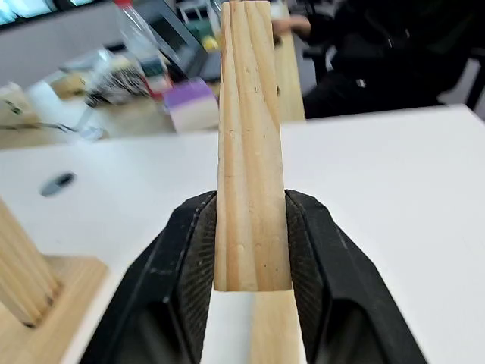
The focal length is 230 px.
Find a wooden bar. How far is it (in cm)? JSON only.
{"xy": [251, 236], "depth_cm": 8.7}
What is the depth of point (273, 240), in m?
0.087
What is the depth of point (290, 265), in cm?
8.4
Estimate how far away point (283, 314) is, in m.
0.162
